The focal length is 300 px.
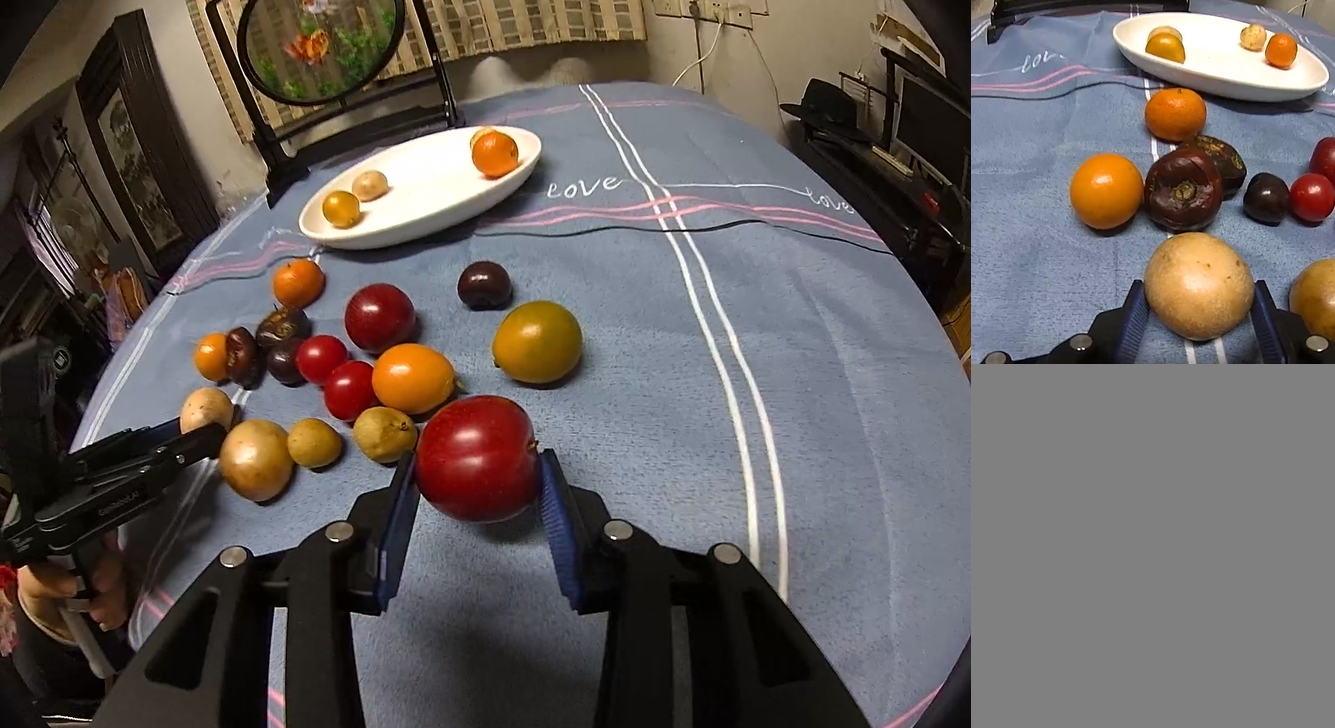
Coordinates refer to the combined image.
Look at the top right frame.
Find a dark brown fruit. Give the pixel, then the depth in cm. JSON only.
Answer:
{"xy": [1183, 195], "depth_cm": 14.6}

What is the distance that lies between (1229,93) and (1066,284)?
195 mm

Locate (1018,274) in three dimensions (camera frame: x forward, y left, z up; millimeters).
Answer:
(130, 68, -43)

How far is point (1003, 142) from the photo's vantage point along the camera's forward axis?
0.662ft

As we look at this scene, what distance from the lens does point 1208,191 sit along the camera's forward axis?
0.144m

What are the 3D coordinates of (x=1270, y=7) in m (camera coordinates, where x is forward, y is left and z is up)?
(1.040, -0.467, 0.770)

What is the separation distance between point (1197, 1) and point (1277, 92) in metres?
0.494

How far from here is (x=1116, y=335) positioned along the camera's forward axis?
81 mm

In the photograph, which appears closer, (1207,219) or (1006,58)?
(1207,219)

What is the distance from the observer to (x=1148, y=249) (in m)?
0.147

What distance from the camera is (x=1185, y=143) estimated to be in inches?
7.07

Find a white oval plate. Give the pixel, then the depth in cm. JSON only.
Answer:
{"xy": [1313, 75], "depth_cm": 30.0}

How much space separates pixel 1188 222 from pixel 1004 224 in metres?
0.103

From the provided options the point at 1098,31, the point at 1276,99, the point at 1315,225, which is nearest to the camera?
the point at 1315,225

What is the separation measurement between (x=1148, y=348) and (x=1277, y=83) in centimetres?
29.7

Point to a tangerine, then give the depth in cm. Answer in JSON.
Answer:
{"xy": [1174, 114], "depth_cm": 19.8}

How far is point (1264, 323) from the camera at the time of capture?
3.34 inches

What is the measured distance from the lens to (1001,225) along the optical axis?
0.150m

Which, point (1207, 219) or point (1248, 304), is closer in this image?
point (1248, 304)

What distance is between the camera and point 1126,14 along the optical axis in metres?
0.494

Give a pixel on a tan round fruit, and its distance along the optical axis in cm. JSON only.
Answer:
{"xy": [1199, 285], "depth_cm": 9.8}
